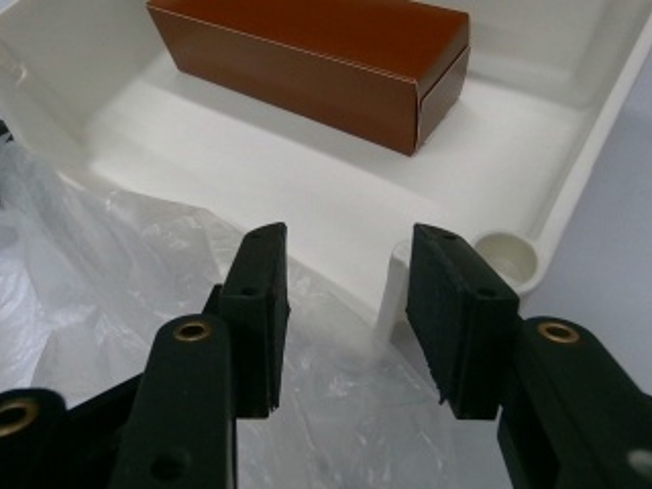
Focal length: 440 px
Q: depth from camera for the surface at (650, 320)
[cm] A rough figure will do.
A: approximately 18cm
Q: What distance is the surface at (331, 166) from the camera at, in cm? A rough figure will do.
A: approximately 24cm
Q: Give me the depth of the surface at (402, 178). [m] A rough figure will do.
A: approximately 0.23m
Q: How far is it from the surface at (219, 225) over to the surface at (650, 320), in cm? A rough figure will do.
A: approximately 19cm
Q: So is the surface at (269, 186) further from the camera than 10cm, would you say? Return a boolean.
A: true
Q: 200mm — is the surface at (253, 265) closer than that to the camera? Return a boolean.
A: true
